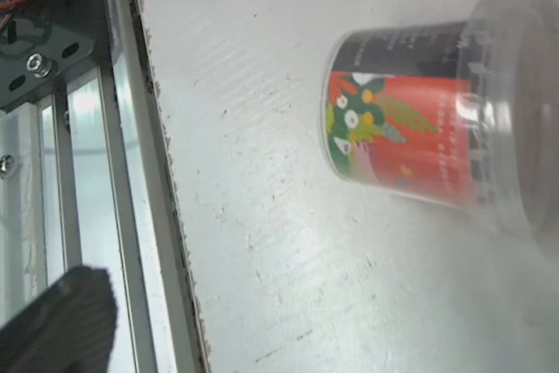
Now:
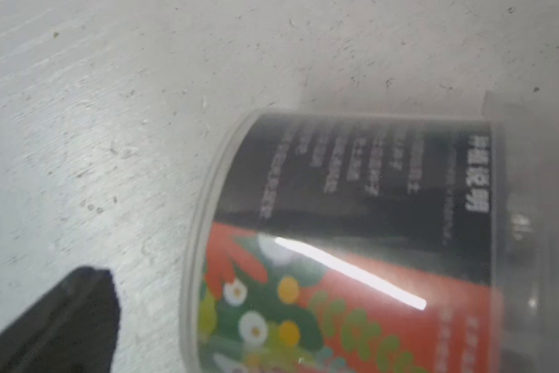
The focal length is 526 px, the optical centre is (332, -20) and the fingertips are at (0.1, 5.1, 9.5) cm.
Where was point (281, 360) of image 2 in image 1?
[365, 134]
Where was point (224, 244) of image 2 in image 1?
[336, 80]
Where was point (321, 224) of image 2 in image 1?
[383, 66]
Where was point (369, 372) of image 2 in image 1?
[407, 131]
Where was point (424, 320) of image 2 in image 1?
[431, 99]
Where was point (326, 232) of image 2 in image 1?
[385, 68]
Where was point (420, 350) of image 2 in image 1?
[430, 115]
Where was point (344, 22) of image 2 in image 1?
out of view
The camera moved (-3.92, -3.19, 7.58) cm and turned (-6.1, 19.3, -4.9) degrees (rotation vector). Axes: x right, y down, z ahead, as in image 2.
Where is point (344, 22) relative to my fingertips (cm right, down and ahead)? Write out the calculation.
Match in image 1: out of view, so can't triangulate
Estimated depth: about 16.1 cm
Right of the camera = (x - centre x) * depth / focal length = (344 - 332) * 16.1 / 526 = 0.4 cm
Down from the camera = (y - centre y) * depth / focal length = (22 - (-20)) * 16.1 / 526 = 1.3 cm
Offset = (right, down, depth) - fingertips = (0.4, 1.3, 16.1) - (0.1, 5.1, 9.5) = (0.3, -3.8, 6.6) cm
If I closed now, would that point be between the fingertips? no
